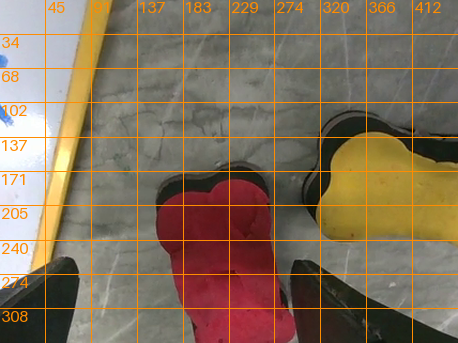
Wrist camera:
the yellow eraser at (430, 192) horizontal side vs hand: right
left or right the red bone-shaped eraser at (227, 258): right
